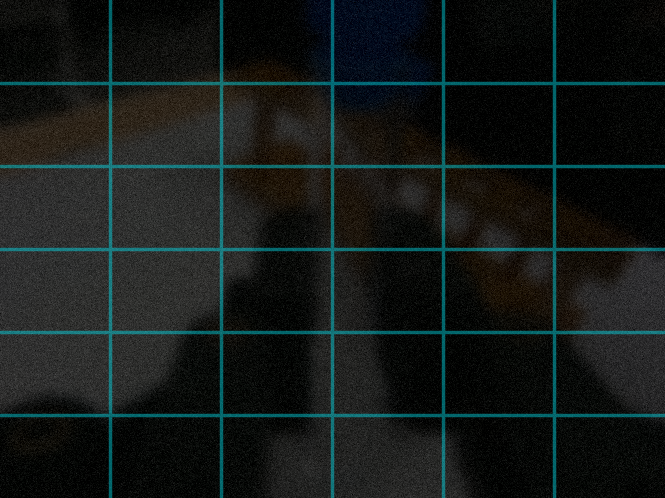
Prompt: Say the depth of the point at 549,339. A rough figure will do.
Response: 0.07m

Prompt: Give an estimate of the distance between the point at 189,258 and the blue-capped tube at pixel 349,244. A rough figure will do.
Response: 0.25m

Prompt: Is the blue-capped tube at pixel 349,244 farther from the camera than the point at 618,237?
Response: no

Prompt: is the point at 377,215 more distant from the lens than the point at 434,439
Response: no

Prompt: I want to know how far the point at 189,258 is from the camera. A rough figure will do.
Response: 0.31m

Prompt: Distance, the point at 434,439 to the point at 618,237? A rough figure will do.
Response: 0.13m

